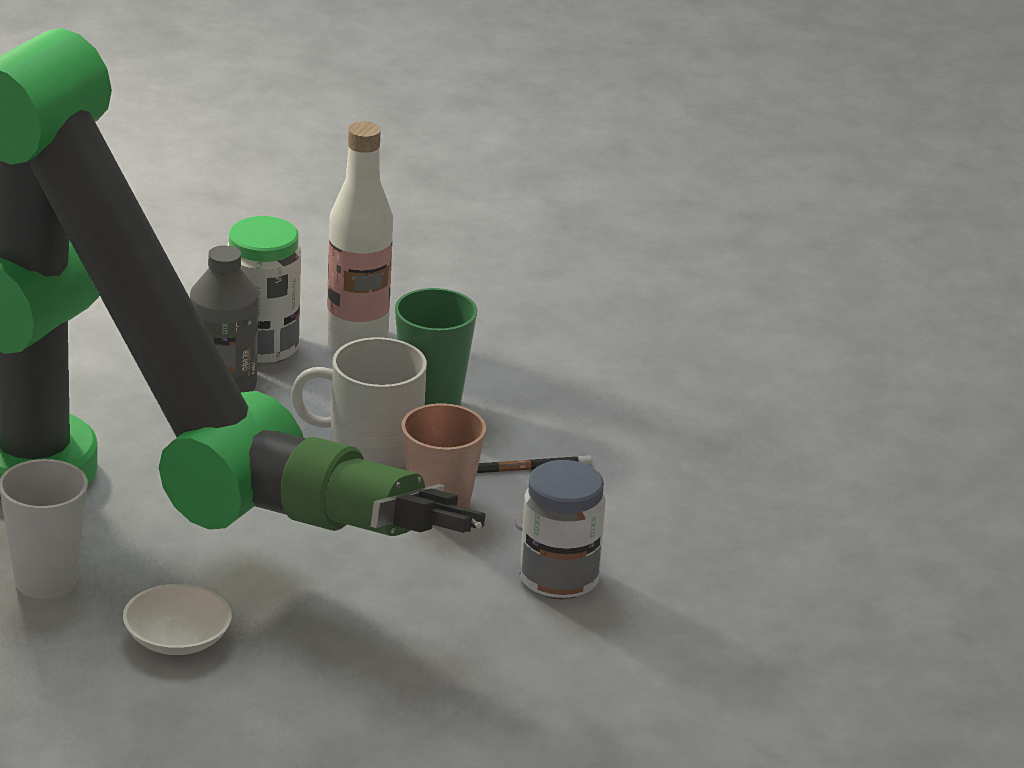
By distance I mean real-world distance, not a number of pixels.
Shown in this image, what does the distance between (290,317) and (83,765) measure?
639 mm

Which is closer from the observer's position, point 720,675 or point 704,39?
point 720,675

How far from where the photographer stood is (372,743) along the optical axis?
2.70 meters

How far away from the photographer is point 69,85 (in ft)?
9.08

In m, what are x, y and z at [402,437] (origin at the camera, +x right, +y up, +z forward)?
(-0.099, -0.048, 3.025)

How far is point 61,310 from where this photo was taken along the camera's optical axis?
2.88m

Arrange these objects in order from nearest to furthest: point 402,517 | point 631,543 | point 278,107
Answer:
point 402,517 → point 631,543 → point 278,107

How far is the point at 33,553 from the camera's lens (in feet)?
9.22

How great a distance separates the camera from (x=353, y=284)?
3157 mm

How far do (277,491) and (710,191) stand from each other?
892 millimetres

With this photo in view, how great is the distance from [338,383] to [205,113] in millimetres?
690

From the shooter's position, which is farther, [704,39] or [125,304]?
[704,39]

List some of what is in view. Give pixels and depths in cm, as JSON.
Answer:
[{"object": "bottle", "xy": [360, 246], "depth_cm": 313.5}, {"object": "bowl", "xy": [177, 618], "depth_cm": 282.0}]

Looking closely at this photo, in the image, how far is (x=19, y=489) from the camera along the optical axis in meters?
2.84

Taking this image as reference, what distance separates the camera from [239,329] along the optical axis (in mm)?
3088

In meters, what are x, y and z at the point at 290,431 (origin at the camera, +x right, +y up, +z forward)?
(-0.188, -0.040, 2.836)

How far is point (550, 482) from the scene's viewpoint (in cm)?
284.4

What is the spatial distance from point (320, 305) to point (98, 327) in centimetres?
22.0
